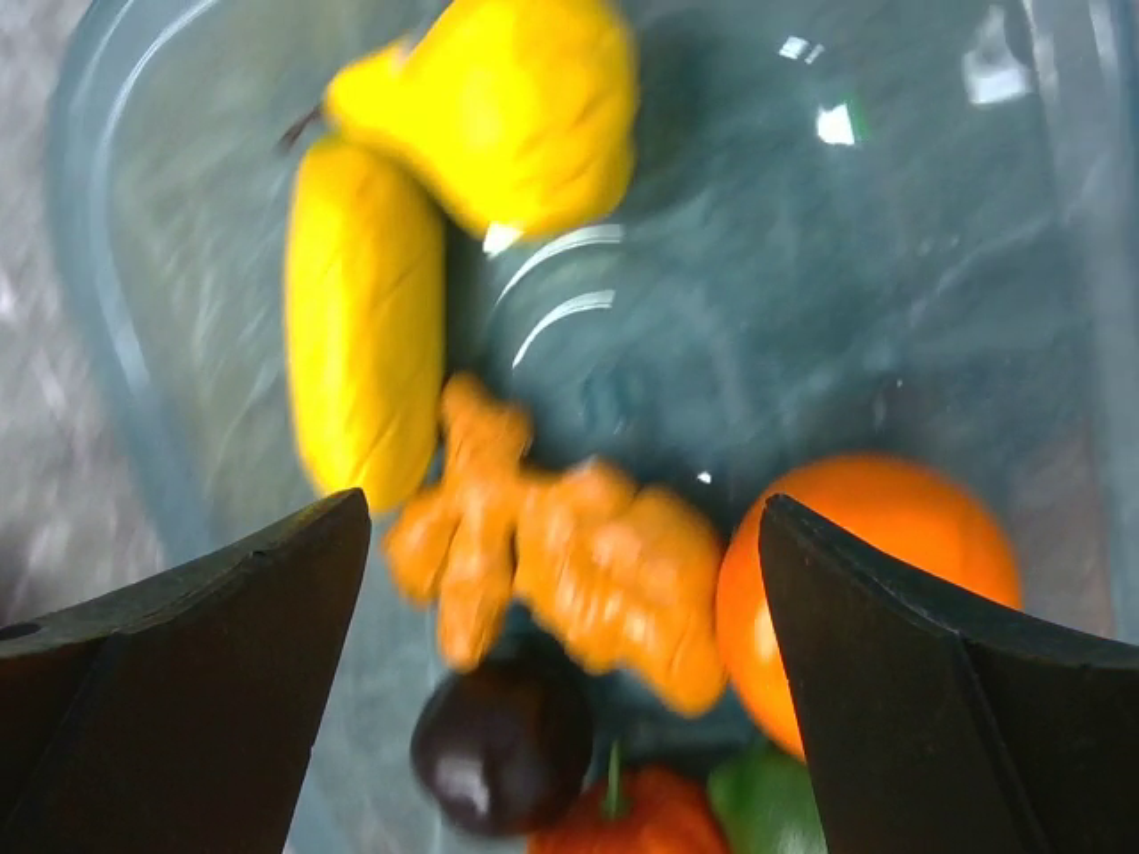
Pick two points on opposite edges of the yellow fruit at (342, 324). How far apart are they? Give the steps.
Actual size: about 4.7 cm
Edge pixels: (285, 324), (442, 324)
Size in the image = 442 - 285 = 157 px
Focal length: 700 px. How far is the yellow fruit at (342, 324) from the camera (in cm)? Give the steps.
Distance from the camera = focal length * actual size / size in the image = 700 * 4.7 / 157 = 21.0 cm
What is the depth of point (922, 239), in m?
0.200
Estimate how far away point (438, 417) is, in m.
0.235
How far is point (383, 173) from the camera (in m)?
0.204
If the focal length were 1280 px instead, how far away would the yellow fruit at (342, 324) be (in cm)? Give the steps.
Distance from the camera = focal length * actual size / size in the image = 1280 * 4.7 / 157 = 38.3 cm
